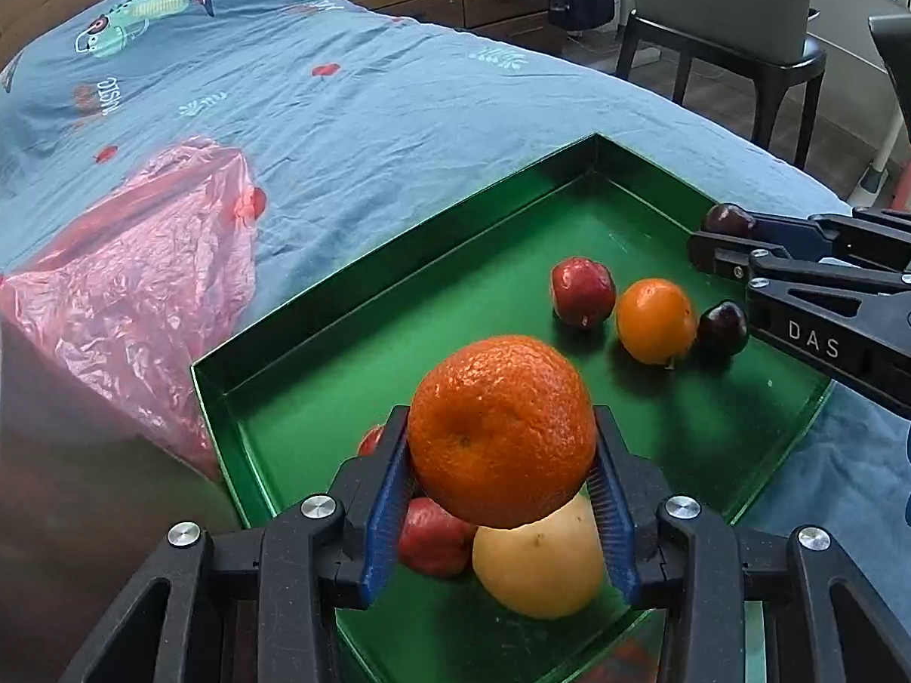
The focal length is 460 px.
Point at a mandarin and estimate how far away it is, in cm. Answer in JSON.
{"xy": [500, 425], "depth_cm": 8.9}
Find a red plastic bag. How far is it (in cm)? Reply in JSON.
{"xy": [148, 278], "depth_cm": 27.6}
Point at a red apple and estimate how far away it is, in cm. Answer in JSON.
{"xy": [580, 285], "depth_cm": 22.2}
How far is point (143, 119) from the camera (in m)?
0.534
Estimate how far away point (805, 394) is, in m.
0.202
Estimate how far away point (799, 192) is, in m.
0.299
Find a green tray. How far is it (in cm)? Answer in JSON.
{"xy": [290, 395], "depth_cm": 22.5}
